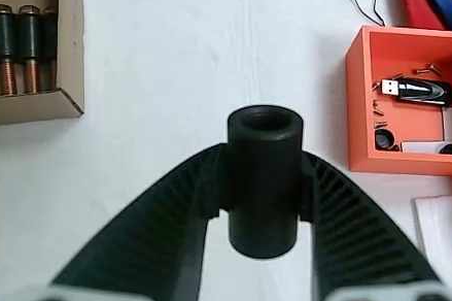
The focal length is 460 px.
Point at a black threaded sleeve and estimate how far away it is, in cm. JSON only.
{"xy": [264, 199], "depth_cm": 12.9}
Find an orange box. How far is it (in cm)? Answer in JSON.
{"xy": [361, 102], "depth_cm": 33.8}
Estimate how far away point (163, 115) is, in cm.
36.1
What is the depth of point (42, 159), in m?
0.341
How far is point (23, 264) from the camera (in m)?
0.315
